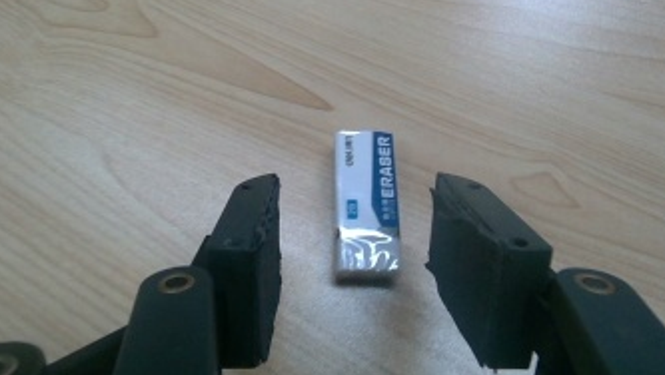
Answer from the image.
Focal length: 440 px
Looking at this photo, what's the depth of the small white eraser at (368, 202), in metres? It's about 0.122 metres away.
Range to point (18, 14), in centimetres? It's 16.0 centimetres away.
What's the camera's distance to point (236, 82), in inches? Close to 5.9 inches.
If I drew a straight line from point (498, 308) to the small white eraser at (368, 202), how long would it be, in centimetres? The distance is about 5.5 centimetres.
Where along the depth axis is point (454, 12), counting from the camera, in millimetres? Somewhere near 170 millimetres.
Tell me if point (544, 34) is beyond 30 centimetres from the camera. No
